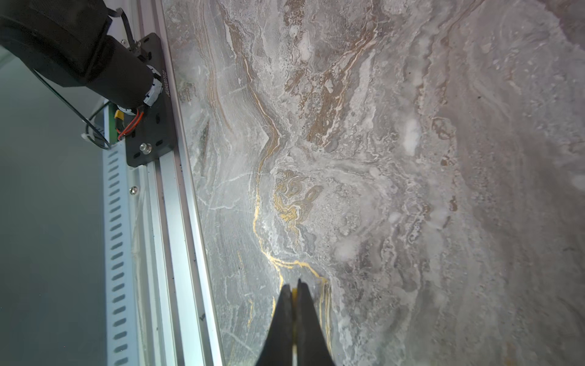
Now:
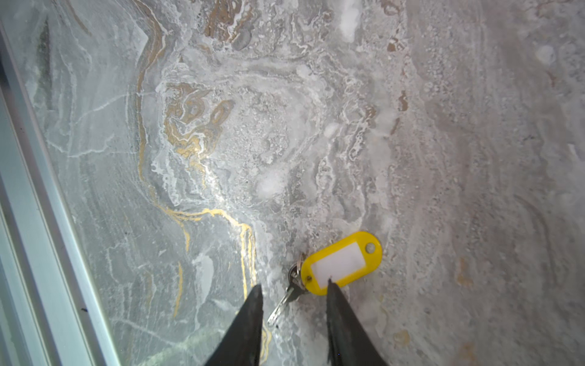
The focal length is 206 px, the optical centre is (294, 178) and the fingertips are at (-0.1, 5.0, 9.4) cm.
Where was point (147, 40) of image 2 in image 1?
[268, 139]
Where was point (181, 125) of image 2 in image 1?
[284, 198]
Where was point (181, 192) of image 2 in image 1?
[280, 245]
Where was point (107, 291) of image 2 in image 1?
[221, 308]
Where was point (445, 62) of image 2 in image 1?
[489, 178]
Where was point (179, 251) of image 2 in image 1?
[274, 288]
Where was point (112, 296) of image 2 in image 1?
[224, 312]
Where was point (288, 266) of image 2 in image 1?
[355, 317]
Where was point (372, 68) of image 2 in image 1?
[428, 176]
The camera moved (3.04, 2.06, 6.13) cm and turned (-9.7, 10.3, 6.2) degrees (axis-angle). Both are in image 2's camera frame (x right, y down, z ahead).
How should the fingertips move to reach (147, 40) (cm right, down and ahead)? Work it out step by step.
In image 1: (268, 139)
Lens distortion: small
Corrected for the turn = (268, 139) rotated by (9.7, -10.3, -6.2) degrees = (220, 104)
Disparity in x = 220 − 147 = 73 px
Pixels from centre = 220 − 294 = -74 px
Depth = (focal length × move right − pixels from centre × move ahead) ÷ disparity = (206 × 3.04 − (-74) × 6.13) ÷ 73 = (626.24 − (-453.62)) ÷ 73 = 1079.86 ÷ 73 = 14.8 cm
Right of the camera ≈ -10.6 cm
Down from the camera ≈ -9.3 cm
Offset = (right, down, depth) − fingertips = (-10.6, -9.3, 14.8) − (-0.1, 5.0, 9.4) = (-10.5, -14.3, 5.4) cm
Between the fingers? no
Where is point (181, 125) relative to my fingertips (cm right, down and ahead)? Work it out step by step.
In image 1: (284, 198)
Lens distortion: small
Corrected for the turn = (284, 198) rotated by (9.7, -10.3, -6.2) degrees = (247, 166)
Disparity in x = 247 − 181 = 66 px
Pixels from centre = 247 − 294 = -47 px
Depth = (focal length × move right − pixels from centre × move ahead) ÷ disparity = (206 × 3.04 − (-47) × 6.13) ÷ 66 = (626.24 − (-288.11)) ÷ 66 = 914.35 ÷ 66 = 13.9 cm
Right of the camera ≈ -7.7 cm
Down from the camera ≈ -3.3 cm
Offset = (right, down, depth) − fingertips = (-7.7, -3.3, 13.9) − (-0.1, 5.0, 9.4) = (-7.6, -8.3, 4.5) cm
Between the fingers? no
